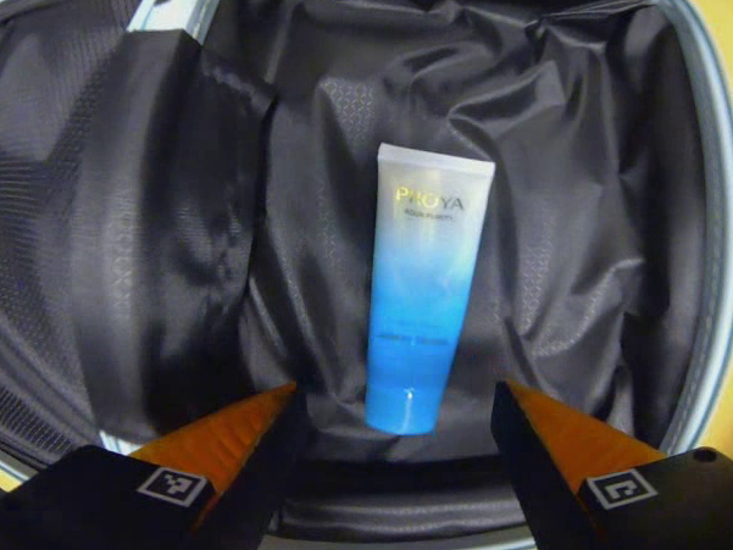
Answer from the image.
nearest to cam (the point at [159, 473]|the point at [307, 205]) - the point at [159, 473]
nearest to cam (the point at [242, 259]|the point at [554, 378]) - the point at [242, 259]
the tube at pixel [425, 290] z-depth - 14.4 cm
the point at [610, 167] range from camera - 15.7 cm
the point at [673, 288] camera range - 13.1 cm
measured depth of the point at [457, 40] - 14.6 cm
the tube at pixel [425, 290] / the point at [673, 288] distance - 11.3 cm
